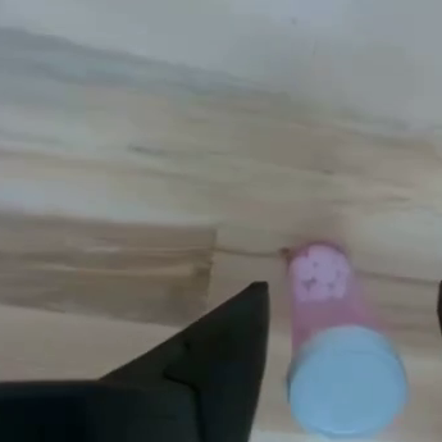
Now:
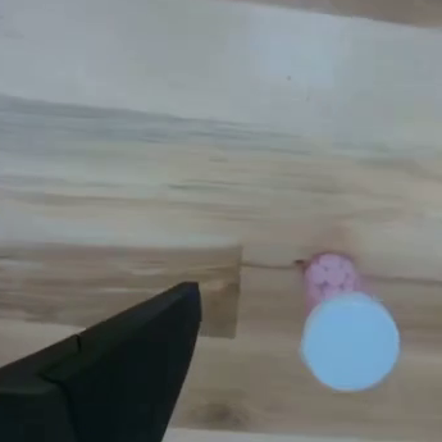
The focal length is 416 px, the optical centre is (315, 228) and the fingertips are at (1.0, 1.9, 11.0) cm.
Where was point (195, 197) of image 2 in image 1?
[162, 165]
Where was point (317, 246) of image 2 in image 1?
[306, 234]
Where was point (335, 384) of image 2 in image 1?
[328, 428]
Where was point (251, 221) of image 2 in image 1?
[230, 199]
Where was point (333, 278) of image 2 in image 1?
[323, 275]
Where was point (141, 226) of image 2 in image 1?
[92, 194]
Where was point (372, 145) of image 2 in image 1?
[384, 119]
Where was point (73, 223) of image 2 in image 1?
[4, 185]
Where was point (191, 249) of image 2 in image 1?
[154, 226]
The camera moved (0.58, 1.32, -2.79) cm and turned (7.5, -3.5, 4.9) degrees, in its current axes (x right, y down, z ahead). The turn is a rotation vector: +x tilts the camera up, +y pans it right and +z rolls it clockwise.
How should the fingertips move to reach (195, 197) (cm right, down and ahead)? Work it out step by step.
Match in image 1: (162, 165)
Lens distortion: small
With the camera's turn undone = (162, 165) rotated by (-7.5, 3.5, -4.9) degrees = (189, 232)
Shift in y = 232 - 197 = 35 px
Pixels from centre = 232 - 228 = 4 px
Depth = (focal length × move down - pixels from centre × move ahead) / shift = (416 × 1.32 - 4 × (-2.79)) / 35 = (549.12 - (-11.16)) / 35 = 560.28 / 35 = 16.0 cm
Right of the camera = (x - centre x) × depth / focal length = (195 - 315) × 16.0 / 416 = -4.6 cm
Down from the camera = (y - centre y) × depth / focal length = (197 - 228) × 16.0 / 416 = -1.2 cm
Offset = (right, down, depth) - fingertips = (-4.6, -1.2, 16.0) - (1.0, 1.9, 11.0) = (-5.6, -3.1, 5.0) cm
Would closing now pinch that exact spot? no
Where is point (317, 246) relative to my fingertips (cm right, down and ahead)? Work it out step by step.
Match in image 1: (306, 234)
Lens distortion: small
With the camera's turn undone = (306, 234) rotated by (-7.5, 3.5, -4.9) degrees = (334, 289)
Shift in y = 289 - 246 = 43 px
Pixels from centre = 289 - 228 = 61 px
Depth = (focal length × move down - pixels from centre × move ahead) / shift = (416 × 1.32 - 61 × (-2.79)) / 43 = (549.12 - (-170.19)) / 43 = 719.31 / 43 = 16.7 cm
Right of the camera = (x - centre x) × depth / focal length = (317 - 315) × 16.7 / 416 = 0.1 cm
Down from the camera = (y - centre y) × depth / focal length = (246 - 228) × 16.7 / 416 = 0.7 cm
Offset = (right, down, depth) - fingertips = (0.1, 0.7, 16.7) - (1.0, 1.9, 11.0) = (-0.9, -1.2, 5.7) cm
Would closing now pinch that exact spot? no
